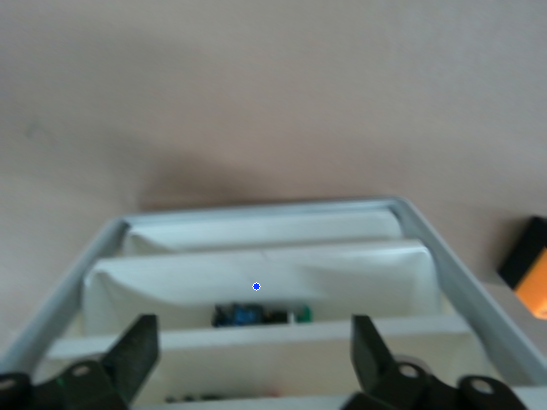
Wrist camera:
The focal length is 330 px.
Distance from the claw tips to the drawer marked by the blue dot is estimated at 3.7 inches.
